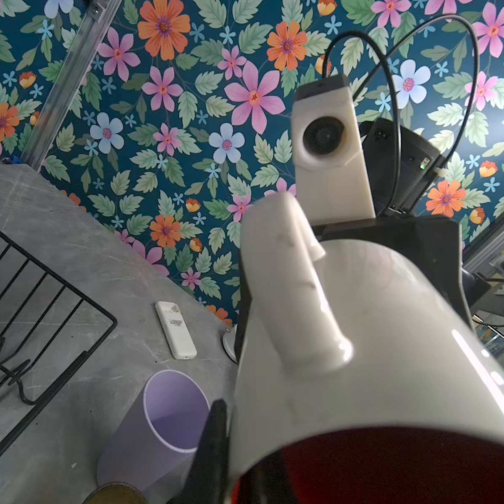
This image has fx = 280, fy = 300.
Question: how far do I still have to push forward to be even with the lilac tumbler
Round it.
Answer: 17 cm

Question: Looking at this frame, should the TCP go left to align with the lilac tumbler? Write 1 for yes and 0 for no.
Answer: 1

